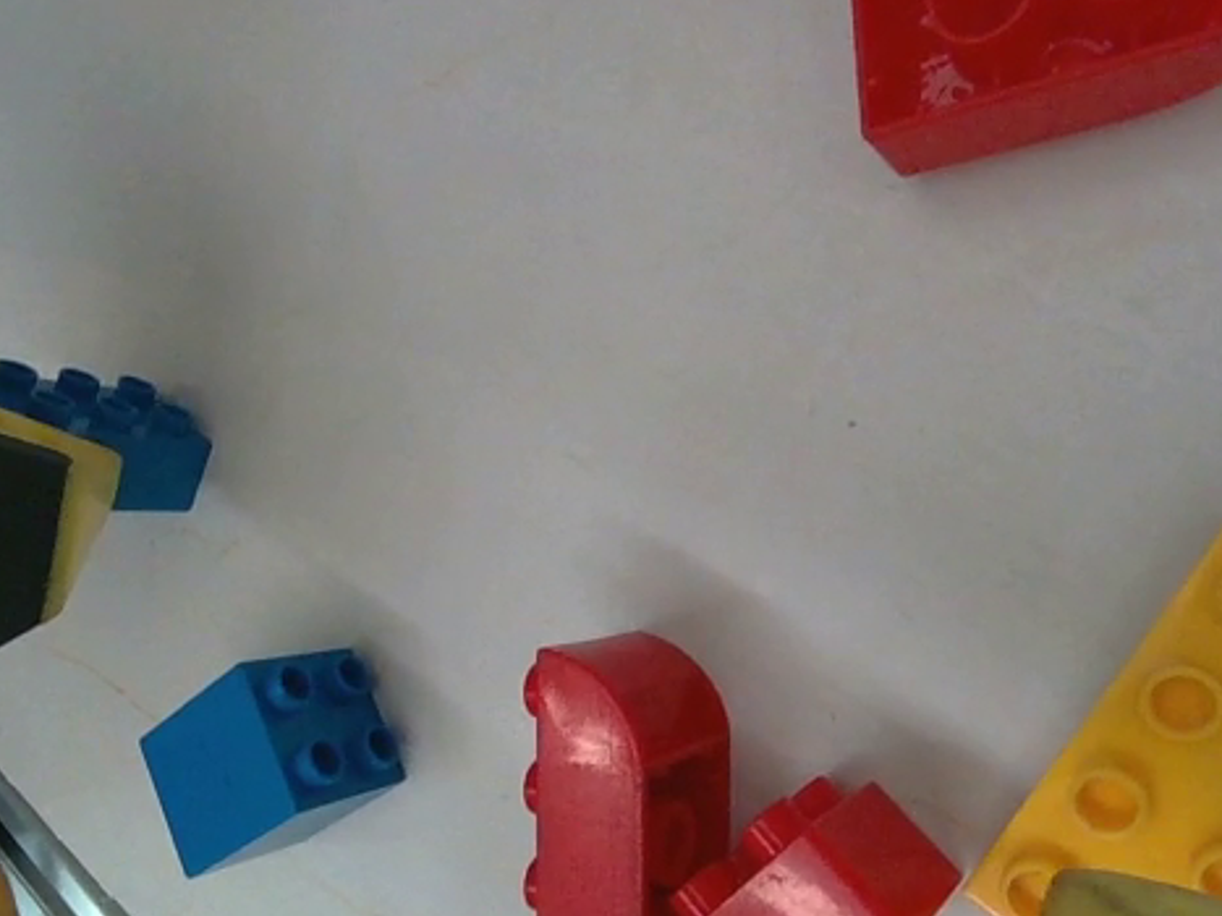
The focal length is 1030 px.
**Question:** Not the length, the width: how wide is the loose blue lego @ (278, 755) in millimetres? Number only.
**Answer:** 31

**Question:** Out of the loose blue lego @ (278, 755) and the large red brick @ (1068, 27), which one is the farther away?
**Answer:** loose blue lego

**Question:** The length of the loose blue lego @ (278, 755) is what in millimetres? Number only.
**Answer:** 50

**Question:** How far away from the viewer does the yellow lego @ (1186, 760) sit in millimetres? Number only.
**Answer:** 129

